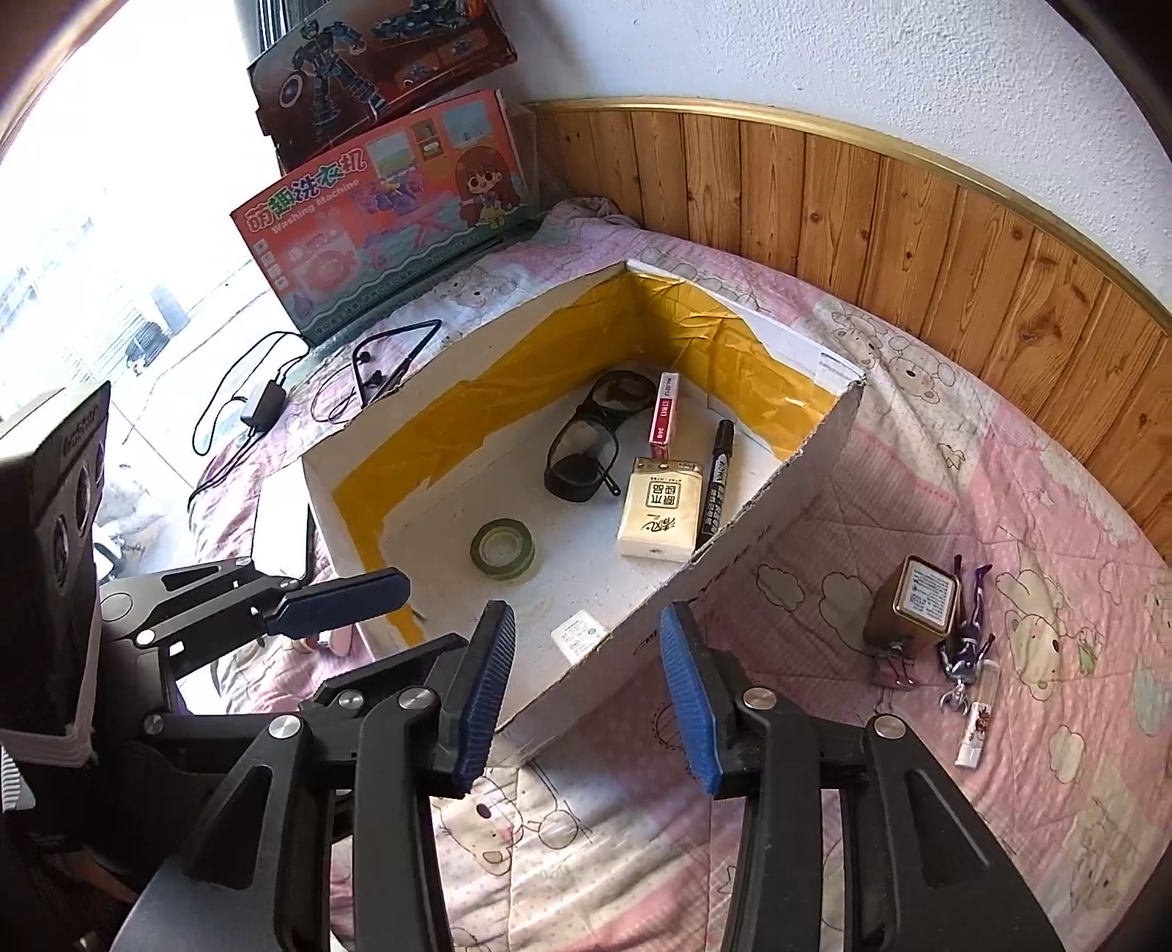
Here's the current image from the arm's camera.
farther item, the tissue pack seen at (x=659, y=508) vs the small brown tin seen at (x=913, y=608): the tissue pack
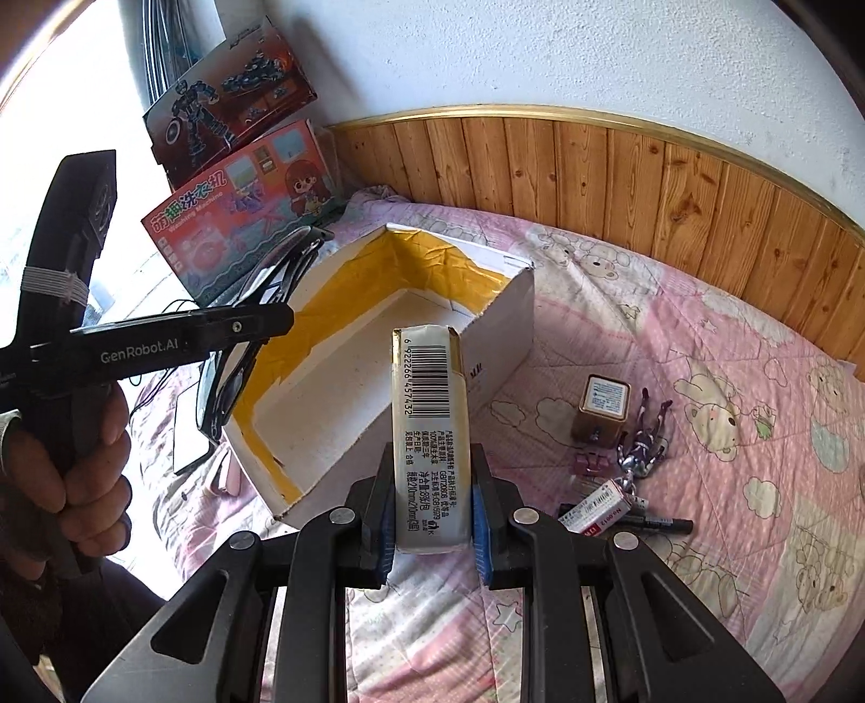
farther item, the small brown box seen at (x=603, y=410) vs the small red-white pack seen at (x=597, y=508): the small brown box
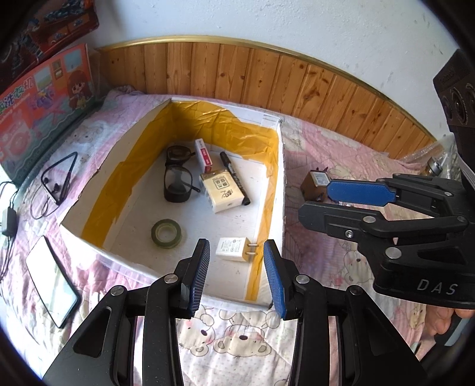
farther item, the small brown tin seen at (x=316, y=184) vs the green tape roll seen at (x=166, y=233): the small brown tin
